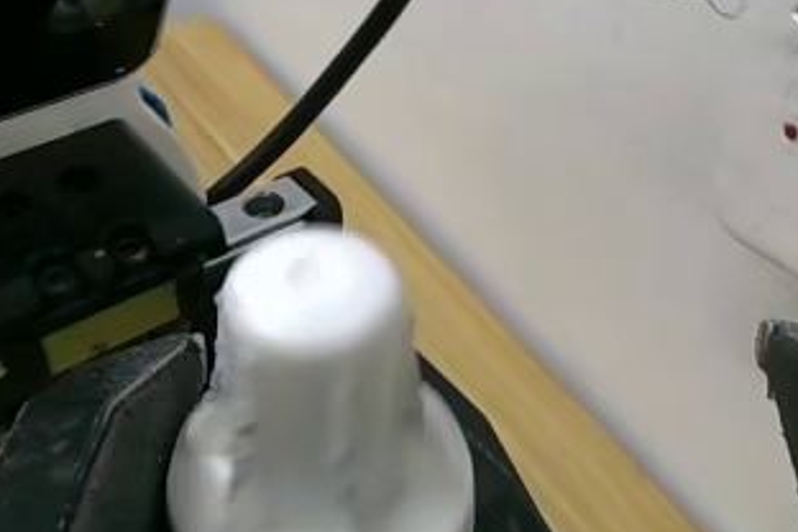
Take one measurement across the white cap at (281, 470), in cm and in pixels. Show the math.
True span ≈ 2.7 cm
Edges: (172, 470), (469, 470)
Span in pixels = 469 − 172 = 297 px
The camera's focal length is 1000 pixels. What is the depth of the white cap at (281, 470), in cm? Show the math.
Depth = focal length × true span / span in pixels = 1000 × 2.7 / 297 = 9.1 cm
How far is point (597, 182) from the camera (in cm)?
37.1
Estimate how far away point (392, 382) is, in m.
0.084
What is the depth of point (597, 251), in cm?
38.8
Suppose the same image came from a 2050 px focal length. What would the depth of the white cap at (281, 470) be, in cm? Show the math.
Depth = focal length × true span / span in pixels = 2050 × 2.7 / 297 = 18.6 cm
